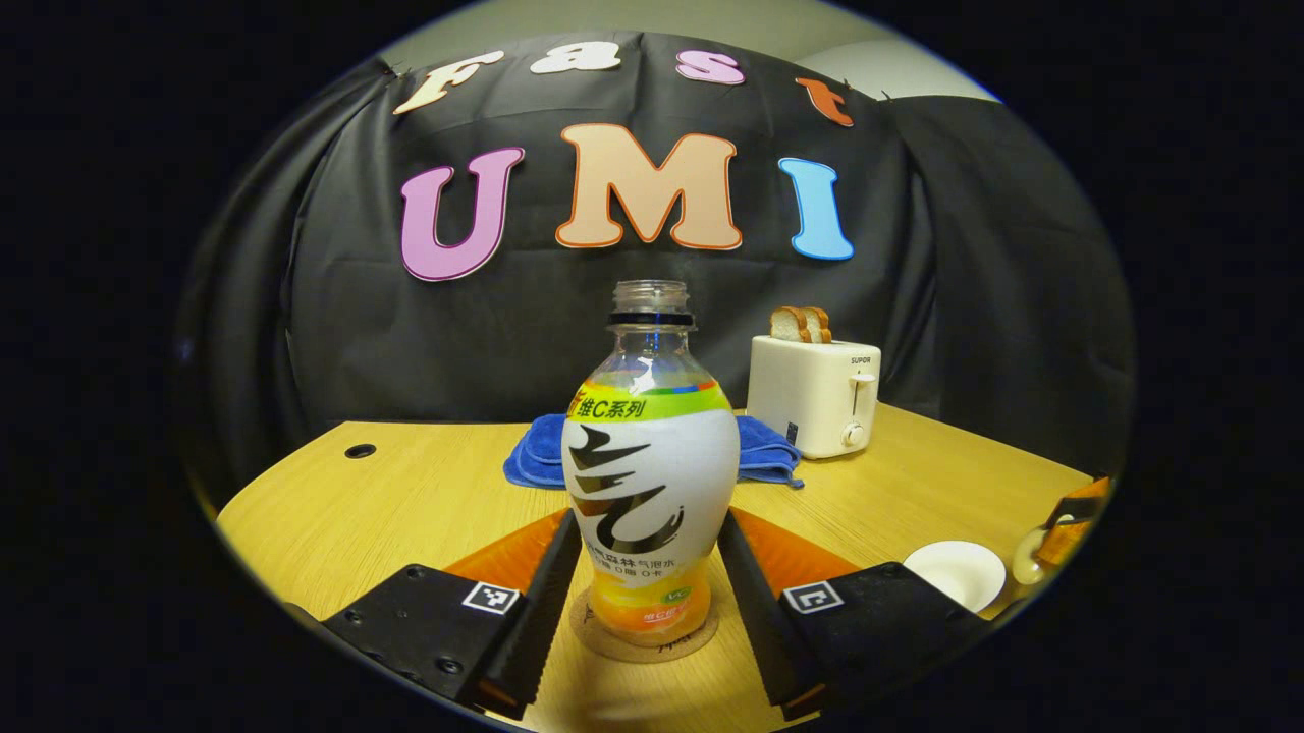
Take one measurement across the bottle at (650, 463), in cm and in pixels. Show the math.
Physical size ≈ 5.8 cm
Edge pixels: (562, 463), (738, 463)
Size in pixels = 738 - 562 = 176 px
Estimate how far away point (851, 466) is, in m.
0.336
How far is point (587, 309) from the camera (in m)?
0.539
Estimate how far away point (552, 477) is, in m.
0.310
